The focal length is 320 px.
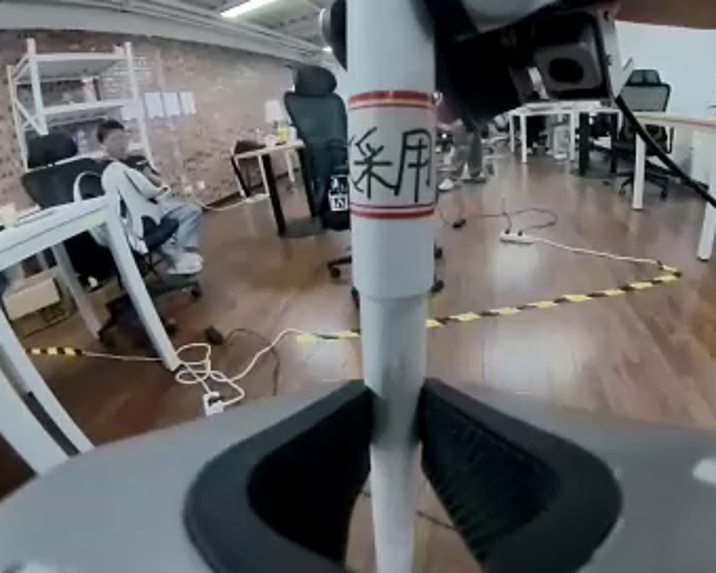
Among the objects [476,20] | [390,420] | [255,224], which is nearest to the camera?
[476,20]

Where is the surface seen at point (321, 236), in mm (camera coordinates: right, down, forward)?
(-309, -404, 2618)

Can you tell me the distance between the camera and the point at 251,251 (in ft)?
8.445

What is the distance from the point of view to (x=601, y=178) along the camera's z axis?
2.807m

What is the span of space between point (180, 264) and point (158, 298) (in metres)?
0.354

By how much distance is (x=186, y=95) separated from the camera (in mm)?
3769

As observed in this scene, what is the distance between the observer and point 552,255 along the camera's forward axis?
1683 millimetres

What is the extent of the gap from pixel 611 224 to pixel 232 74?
585.2 cm

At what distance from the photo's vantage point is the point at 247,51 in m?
4.814

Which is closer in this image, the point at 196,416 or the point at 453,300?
the point at 196,416

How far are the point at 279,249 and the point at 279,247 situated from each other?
0.032 meters

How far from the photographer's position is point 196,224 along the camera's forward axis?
2.326 meters

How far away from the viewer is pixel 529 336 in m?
1.201

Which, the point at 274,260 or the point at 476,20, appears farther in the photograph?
the point at 274,260

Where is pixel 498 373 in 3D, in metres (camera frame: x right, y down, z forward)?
(0.491, 0.327, 1.086)

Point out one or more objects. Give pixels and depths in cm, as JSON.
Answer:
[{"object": "upright white pole", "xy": [386, 239], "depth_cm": 9.5}]

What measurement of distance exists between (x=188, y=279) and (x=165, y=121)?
283.1 cm

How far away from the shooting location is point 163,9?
2.667m
